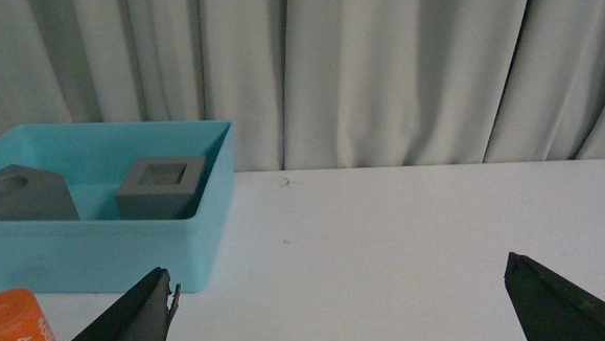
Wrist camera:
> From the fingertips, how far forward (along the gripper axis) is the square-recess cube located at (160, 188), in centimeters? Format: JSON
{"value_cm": 33.0}
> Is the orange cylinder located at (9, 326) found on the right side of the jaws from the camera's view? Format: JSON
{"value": false}
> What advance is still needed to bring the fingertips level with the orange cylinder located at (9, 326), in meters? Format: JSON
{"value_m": 0.142}
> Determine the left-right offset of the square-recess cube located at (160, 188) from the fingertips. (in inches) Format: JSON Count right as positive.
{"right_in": -6.1}
